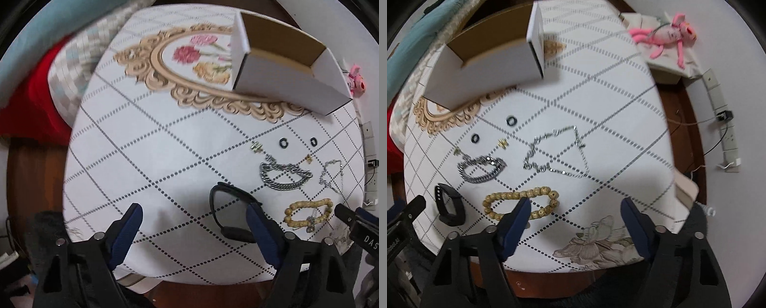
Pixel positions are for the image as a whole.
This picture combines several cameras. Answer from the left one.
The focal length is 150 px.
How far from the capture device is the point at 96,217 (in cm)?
16.2

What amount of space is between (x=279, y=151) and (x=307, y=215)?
0.343 ft

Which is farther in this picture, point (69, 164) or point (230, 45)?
point (230, 45)

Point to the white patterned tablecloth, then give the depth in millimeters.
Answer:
[167,143], 176 millimeters

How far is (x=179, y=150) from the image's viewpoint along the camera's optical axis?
0.174 metres

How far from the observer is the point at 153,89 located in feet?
0.630

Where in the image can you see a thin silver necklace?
(331, 172)

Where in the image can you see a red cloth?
(31, 106)

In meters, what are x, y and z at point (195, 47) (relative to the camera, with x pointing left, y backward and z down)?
(-0.008, -0.206, -0.176)

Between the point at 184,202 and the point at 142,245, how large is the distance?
7.8 centimetres

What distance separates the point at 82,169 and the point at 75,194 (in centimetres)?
4.1

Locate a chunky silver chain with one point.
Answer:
(283, 175)

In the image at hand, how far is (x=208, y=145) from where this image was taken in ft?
0.570

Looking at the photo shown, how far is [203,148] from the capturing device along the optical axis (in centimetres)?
17.3

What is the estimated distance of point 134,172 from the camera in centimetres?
17.1

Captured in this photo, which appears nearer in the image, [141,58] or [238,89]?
[238,89]

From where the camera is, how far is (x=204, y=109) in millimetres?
183

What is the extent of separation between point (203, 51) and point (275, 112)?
14.5 cm

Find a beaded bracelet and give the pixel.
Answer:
(308,204)

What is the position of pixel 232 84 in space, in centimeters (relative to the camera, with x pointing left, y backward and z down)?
(-5.8, -18.8, -9.7)

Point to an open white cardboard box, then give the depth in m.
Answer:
(286,76), 0.133 m

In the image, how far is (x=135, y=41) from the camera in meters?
0.218
